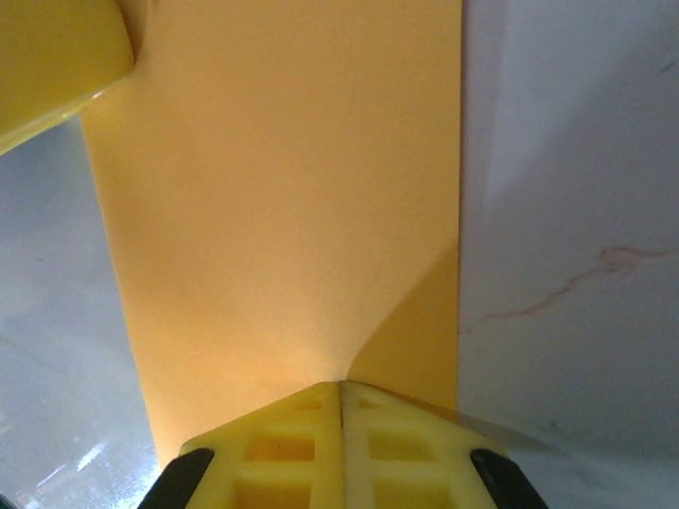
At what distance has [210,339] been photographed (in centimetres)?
11.1

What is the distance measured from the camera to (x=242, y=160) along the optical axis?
84mm

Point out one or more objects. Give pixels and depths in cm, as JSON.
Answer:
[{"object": "flat sheet", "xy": [288, 212], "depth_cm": 8.3}]

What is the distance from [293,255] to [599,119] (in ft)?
0.19

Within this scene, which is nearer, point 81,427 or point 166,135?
point 166,135

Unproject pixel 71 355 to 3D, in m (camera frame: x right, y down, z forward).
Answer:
(-0.104, 0.039, 0.161)

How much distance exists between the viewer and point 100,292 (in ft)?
0.43

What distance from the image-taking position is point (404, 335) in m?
0.08

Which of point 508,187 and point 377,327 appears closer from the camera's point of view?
point 508,187

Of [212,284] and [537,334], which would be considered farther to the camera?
[212,284]

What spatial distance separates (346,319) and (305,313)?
0.01 metres

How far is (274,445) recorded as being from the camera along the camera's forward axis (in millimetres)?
72

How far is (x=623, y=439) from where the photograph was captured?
0.213ft

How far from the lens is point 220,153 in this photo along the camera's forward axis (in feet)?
0.28

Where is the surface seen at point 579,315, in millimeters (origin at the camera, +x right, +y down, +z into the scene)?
(36, 9, 62)

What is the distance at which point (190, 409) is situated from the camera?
5.05 inches

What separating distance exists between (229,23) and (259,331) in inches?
2.56

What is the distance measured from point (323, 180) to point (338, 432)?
44 mm
